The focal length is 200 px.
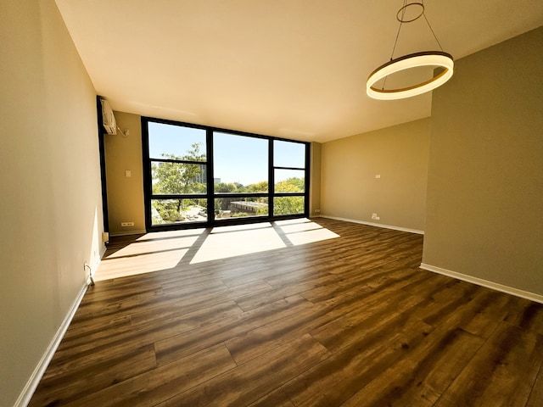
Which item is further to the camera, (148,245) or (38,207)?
(148,245)

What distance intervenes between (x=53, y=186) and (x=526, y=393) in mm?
3288

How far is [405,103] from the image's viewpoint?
3.91 metres

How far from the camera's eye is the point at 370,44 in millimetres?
2275

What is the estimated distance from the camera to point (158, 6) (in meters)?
1.82

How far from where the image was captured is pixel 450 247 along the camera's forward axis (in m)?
2.60

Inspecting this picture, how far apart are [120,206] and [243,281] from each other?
146 inches

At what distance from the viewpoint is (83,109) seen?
8.49ft

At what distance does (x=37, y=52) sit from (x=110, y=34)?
1.08 meters

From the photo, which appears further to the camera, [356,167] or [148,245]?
[356,167]

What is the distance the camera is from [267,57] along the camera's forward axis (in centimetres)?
251

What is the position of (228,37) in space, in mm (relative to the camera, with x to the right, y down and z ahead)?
(-463, -1791, 2195)

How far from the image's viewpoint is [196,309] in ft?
6.07

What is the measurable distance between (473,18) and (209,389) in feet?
11.9

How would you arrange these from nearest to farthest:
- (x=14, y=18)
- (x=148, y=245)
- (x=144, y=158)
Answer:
(x=14, y=18) → (x=148, y=245) → (x=144, y=158)

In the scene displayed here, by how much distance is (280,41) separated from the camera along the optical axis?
7.35ft

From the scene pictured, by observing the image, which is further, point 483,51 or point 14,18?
point 483,51

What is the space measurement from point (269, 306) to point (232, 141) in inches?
191

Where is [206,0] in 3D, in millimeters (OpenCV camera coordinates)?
(-562, -1759, 1760)

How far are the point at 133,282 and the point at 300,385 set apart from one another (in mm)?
2119

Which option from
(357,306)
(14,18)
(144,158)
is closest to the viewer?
(14,18)

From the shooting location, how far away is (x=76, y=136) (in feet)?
7.25

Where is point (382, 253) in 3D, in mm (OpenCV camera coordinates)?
(1848, 842, 3393)
